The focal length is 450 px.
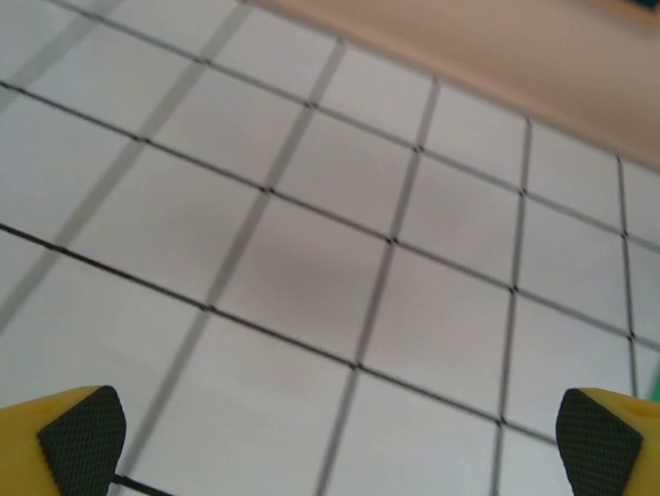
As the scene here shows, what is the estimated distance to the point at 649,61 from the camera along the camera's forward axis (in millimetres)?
399

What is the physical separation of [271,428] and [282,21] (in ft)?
1.208

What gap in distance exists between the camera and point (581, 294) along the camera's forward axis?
35.1 centimetres

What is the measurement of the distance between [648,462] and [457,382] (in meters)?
0.234

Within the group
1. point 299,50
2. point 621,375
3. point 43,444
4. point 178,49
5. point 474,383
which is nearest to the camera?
point 43,444

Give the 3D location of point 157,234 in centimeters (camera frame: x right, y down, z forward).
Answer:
(-11.3, -0.9, 29.7)

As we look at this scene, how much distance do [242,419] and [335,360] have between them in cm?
6.5

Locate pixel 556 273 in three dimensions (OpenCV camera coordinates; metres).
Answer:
(0.181, 0.020, 0.356)

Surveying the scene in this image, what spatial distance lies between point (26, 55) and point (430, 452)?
407mm

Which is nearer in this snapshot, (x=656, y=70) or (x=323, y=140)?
(x=323, y=140)

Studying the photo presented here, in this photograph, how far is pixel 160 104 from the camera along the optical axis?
35.1cm

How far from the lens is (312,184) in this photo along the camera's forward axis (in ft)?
1.133

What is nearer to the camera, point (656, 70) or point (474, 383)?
point (474, 383)

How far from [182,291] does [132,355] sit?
1.85 inches

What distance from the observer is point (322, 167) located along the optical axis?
356 mm

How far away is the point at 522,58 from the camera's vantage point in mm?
432

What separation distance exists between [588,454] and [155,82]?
37.7 centimetres

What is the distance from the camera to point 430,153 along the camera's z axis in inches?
15.34

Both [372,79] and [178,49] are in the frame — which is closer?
[178,49]

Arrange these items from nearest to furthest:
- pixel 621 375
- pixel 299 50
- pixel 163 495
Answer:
1. pixel 163 495
2. pixel 621 375
3. pixel 299 50

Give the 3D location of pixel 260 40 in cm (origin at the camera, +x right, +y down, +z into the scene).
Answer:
(-6.4, -19.1, 41.3)

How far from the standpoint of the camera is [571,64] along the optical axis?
422 millimetres

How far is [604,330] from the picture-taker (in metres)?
0.340
